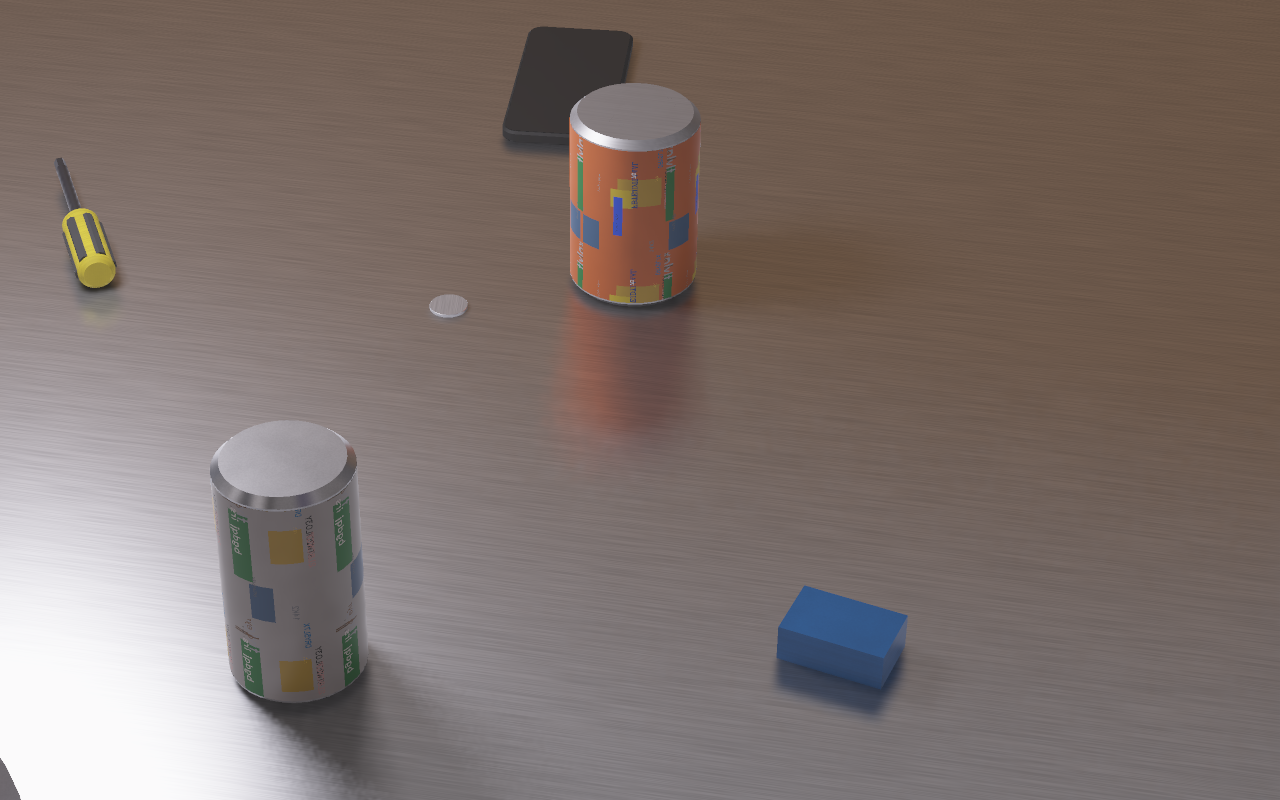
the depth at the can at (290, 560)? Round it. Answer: Roughly 4ft from the viewpoint.
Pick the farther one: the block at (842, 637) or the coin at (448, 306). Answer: The coin sits farther back.
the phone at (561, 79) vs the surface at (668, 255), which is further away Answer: The phone at (561, 79).
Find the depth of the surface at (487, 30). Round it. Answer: The depth is 6ft.
